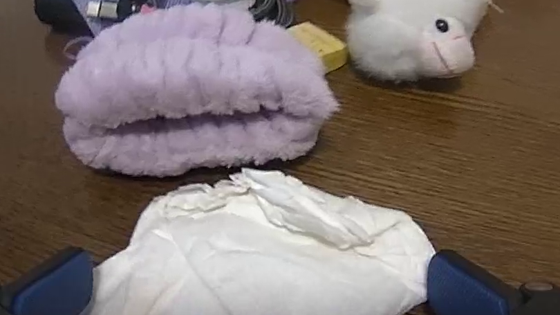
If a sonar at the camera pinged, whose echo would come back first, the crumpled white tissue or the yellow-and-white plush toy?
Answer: the crumpled white tissue
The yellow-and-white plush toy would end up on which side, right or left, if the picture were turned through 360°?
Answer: right
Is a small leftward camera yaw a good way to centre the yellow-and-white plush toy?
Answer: no
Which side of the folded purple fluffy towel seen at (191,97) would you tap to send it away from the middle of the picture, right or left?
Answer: right
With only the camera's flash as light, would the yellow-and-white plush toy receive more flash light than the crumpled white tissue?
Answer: no
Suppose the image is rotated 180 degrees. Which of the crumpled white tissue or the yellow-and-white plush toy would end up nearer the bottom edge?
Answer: the yellow-and-white plush toy
